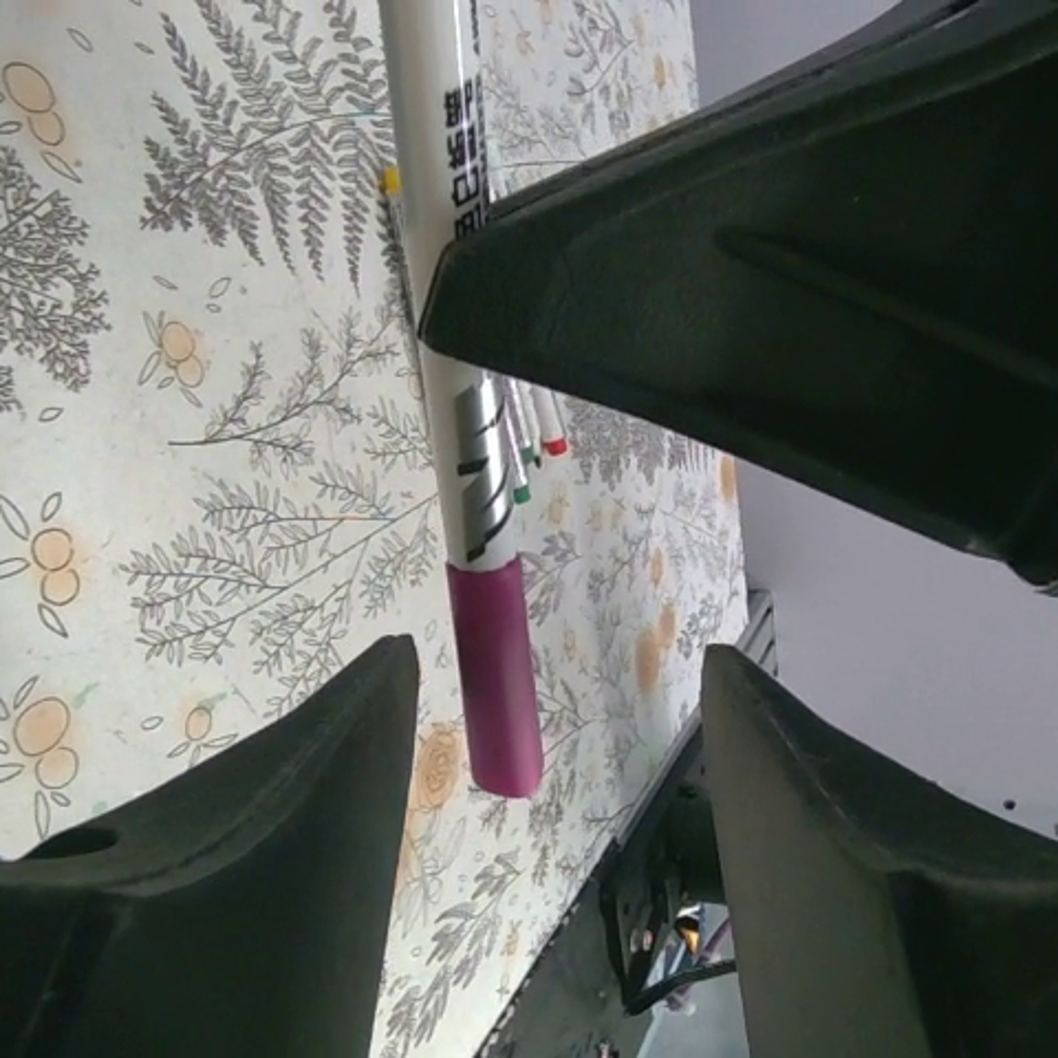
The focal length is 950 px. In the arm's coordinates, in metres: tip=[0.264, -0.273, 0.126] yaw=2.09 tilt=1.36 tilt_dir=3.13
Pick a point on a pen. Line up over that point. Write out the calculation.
Pen: at (439, 56)
Going straight down, the gripper lands at: (40, 658)
Error right in the picture ≈ -0.059 m (measured parallel to the ground, though from here the point appears right of the landing spot)
Error up in the picture ≈ 0.062 m
Picture right, in the arm's axes = (cos(yaw), sin(yaw)) = (cos(2.09), sin(2.09)) = (-0.496, 0.868)
Picture up, in the arm's axes = (-sin(yaw), cos(yaw)) = (-0.868, -0.496)
Move = error right × picture right + error up × picture up = -0.059 × (-0.496, 0.868) + 0.062 × (-0.868, -0.496) = (-0.025, -0.082) m
New position = tip + move = (0.264, -0.273) + (-0.025, -0.082) = (0.239, -0.355) m
Length of the move = √((-0.025)² + (-0.082)²) = 0.086 m
Lined up before moving (within 0.02 m)? 0.086 ≥ 0.02, so no
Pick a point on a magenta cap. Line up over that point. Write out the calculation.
Magenta cap: at (486, 594)
Going straight down, the gripper lands at: (40, 658)
Error right in the picture ≈ -0.022 m (measured parallel to the ground, though from here the point appears right of the landing spot)
Error up in the picture ≈ 0.008 m
Picture right, in the arm's axes = (cos(yaw), sin(yaw)) = (cos(2.09), sin(2.09)) = (-0.496, 0.868)
Picture up, in the arm's axes = (-sin(yaw), cos(yaw)) = (-0.868, -0.496)
Move = error right × picture right + error up × picture up = -0.022 × (-0.496, 0.868) + 0.008 × (-0.868, -0.496) = (0.004, -0.023) m
New position = tip + move = (0.264, -0.273) + (0.004, -0.023) = (0.268, -0.296) m
Length of the move = √(0.004² + (-0.023)²) = 0.023 m
Lined up before moving (within 0.02 m)? 0.023 ≥ 0.02, so no
